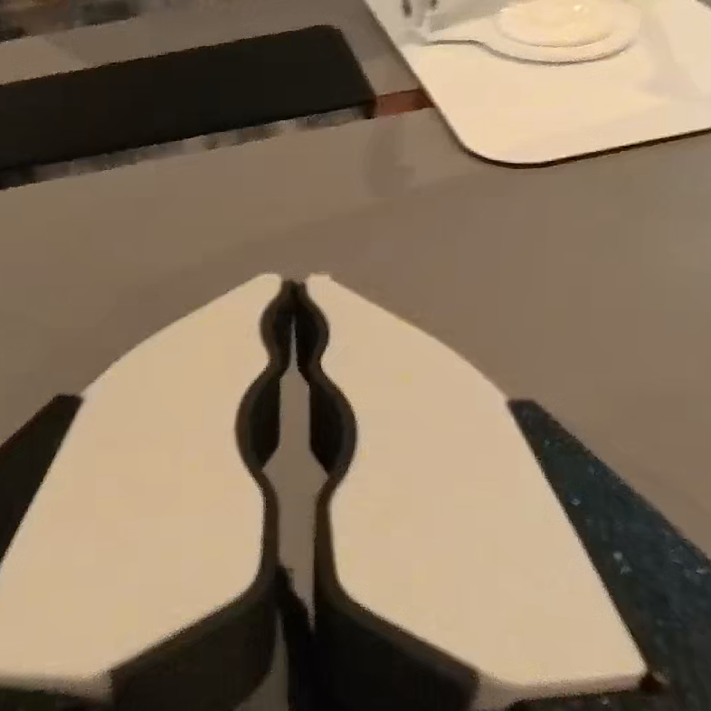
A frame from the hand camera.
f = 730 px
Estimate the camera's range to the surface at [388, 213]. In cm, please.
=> 31.4 cm
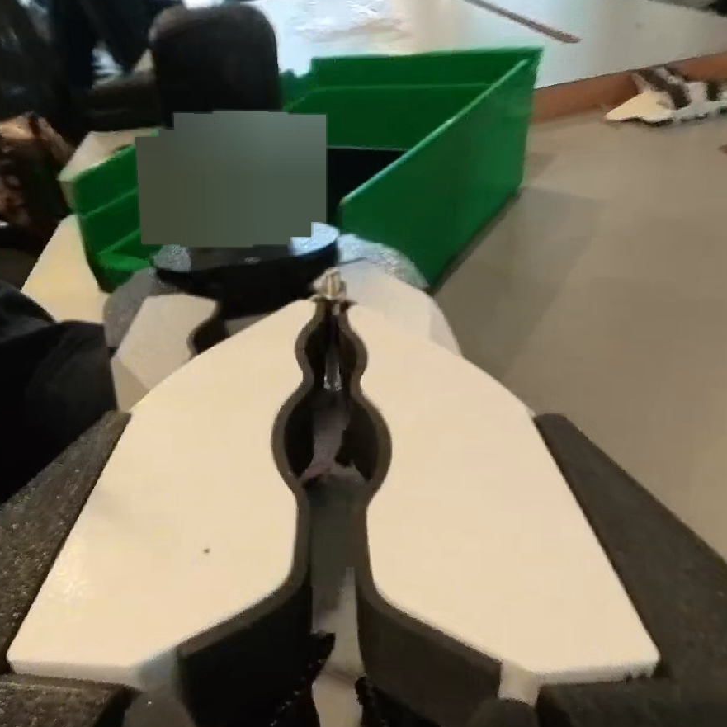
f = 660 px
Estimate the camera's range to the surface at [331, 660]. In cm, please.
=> 24.2 cm
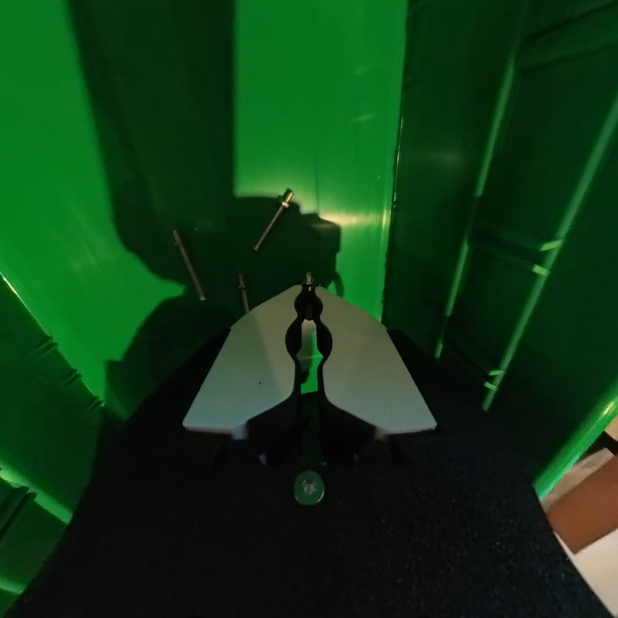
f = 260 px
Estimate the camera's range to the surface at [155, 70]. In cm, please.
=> 9.1 cm
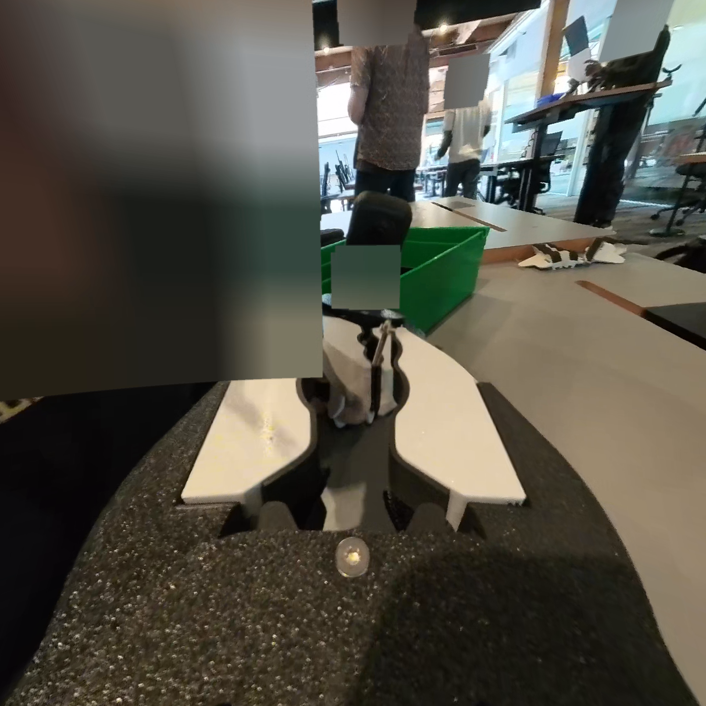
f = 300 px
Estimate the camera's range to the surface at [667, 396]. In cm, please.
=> 25.9 cm
